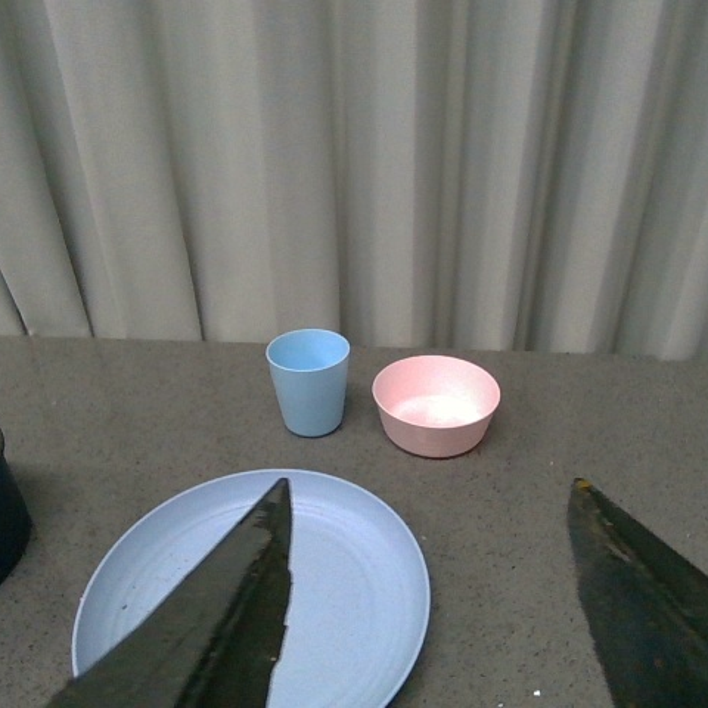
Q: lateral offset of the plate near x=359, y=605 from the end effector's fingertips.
Left: 17 millimeters.
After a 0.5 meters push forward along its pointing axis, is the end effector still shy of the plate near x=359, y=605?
No.
